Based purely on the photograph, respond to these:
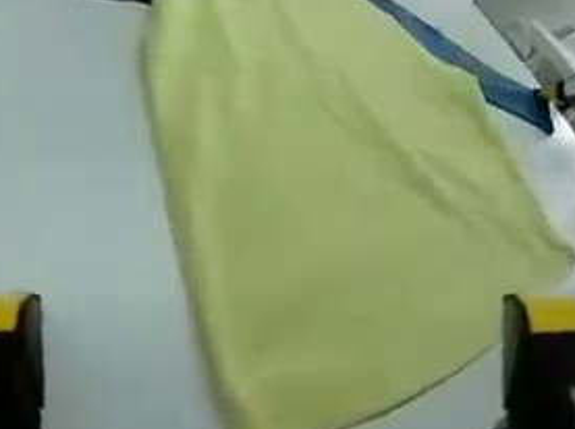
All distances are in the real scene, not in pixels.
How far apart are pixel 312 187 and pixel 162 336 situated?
0.113 m

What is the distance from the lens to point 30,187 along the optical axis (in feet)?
0.458

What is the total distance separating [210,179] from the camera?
0.190 metres

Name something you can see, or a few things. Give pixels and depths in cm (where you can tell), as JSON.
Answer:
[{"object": "blue cloth panel", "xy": [459, 61]}, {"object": "pale yellow cloth garment", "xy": [324, 173], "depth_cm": 23.6}]

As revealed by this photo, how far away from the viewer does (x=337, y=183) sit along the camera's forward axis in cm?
23.7

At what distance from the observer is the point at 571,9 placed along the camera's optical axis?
377.8cm

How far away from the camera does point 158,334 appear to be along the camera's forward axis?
0.471 ft

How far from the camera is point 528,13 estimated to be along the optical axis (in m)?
4.169

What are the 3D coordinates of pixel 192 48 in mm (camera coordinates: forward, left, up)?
(225, 53, 91)

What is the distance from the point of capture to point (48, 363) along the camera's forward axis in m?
0.117

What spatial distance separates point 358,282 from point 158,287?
0.318 ft

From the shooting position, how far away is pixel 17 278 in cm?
12.3

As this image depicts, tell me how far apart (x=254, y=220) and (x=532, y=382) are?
13.5cm

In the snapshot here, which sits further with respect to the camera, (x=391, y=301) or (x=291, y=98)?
(x=291, y=98)

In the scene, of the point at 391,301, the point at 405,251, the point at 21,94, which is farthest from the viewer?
the point at 405,251

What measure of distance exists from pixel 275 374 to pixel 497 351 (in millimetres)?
157

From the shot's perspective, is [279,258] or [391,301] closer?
[279,258]

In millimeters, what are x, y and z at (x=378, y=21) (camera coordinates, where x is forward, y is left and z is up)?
(407, -96, 193)
